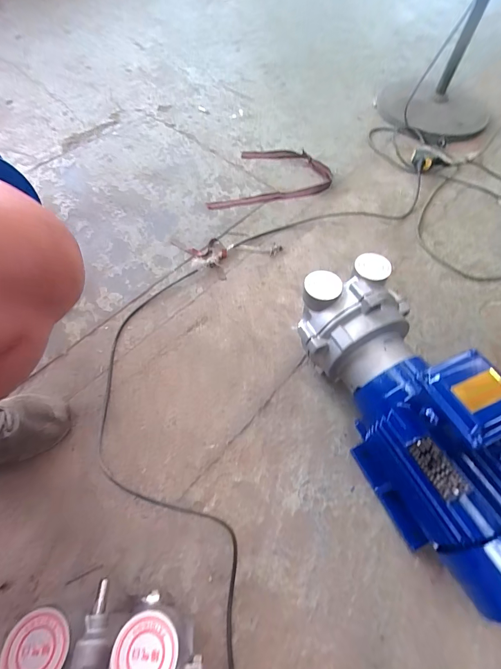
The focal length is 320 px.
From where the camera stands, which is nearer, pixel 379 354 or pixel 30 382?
pixel 379 354

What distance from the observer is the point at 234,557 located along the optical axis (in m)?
0.523

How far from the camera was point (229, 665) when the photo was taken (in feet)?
1.550

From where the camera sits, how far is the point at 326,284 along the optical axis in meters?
0.582

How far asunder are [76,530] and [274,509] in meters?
0.346

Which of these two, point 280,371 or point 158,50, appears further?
point 158,50

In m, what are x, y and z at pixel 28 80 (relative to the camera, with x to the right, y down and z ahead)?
(-1.008, -1.154, 1.428)

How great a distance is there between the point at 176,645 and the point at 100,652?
0.086 metres

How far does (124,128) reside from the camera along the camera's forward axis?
46.84 inches

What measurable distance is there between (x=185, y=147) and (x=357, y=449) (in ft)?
3.639

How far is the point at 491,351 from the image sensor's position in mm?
761

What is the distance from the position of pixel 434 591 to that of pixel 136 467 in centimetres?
54.6

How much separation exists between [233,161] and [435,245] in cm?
70.1

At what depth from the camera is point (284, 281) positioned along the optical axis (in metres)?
0.835

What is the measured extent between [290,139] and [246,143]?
0.172 m

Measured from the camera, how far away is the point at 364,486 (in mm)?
595

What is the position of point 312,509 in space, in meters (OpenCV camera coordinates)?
(0.111, 0.313, 0.572)

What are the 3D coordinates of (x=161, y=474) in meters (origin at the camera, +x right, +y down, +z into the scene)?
(-0.168, 0.264, 0.598)

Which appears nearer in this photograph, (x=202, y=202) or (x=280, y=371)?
(x=280, y=371)

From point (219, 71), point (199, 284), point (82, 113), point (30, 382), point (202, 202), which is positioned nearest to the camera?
point (30, 382)

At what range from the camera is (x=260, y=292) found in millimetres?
814

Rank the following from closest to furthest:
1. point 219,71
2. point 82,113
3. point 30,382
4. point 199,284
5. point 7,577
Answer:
point 7,577 → point 30,382 → point 199,284 → point 82,113 → point 219,71

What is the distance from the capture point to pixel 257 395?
68.3 centimetres
